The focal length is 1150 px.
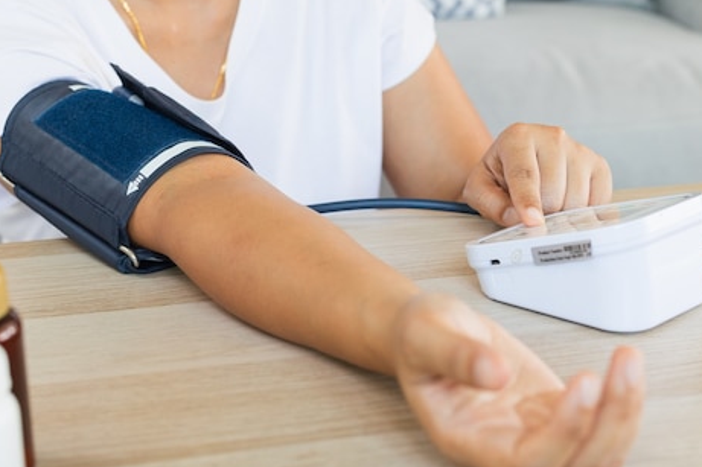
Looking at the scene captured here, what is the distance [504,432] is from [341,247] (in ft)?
0.64

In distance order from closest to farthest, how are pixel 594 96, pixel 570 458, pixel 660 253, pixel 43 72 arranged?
pixel 570 458 < pixel 660 253 < pixel 43 72 < pixel 594 96

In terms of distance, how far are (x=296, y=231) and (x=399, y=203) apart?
26 centimetres

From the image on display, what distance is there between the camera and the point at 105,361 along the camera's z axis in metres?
0.68

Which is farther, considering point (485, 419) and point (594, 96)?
point (594, 96)

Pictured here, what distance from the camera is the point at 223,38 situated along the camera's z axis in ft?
3.63

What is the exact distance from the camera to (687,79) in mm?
1675

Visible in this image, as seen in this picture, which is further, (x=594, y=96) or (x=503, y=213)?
(x=594, y=96)

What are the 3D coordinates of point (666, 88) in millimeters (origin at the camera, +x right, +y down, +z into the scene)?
(454, -208, 1654)

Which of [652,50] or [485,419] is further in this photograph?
[652,50]

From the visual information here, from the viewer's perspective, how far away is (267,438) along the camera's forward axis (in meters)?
0.58

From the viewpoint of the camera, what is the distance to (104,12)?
1013mm

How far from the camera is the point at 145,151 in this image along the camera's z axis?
78 centimetres

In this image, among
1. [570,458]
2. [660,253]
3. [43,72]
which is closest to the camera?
[570,458]

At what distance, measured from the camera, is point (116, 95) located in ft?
2.72

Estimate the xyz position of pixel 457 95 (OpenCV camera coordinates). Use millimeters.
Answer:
(111, -145, 1201)

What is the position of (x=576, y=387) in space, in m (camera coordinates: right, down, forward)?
(0.10, 0.07, 0.49)

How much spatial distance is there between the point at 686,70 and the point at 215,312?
1.15 meters

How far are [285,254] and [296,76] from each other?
0.48 meters

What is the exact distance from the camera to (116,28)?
1.01 m

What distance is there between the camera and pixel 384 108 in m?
1.21

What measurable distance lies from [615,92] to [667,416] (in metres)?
1.11

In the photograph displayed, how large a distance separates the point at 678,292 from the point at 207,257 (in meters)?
0.30
